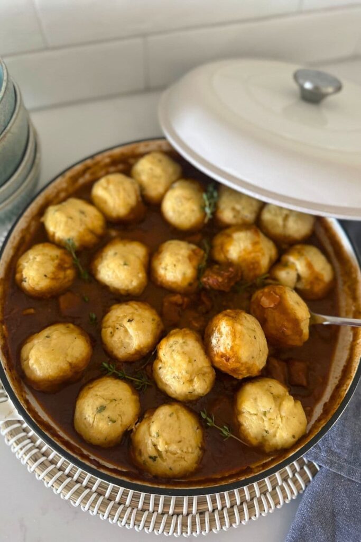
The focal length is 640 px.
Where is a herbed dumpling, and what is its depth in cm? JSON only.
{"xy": [269, 415], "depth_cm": 50.9}
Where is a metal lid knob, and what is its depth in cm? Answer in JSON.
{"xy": [316, 84], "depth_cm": 58.3}
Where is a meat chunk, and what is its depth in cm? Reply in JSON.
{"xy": [221, 277], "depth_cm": 55.9}
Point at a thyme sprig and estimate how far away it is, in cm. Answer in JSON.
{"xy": [123, 376], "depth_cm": 53.2}
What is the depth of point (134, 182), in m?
0.615
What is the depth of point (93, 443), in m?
0.509
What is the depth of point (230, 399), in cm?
53.8
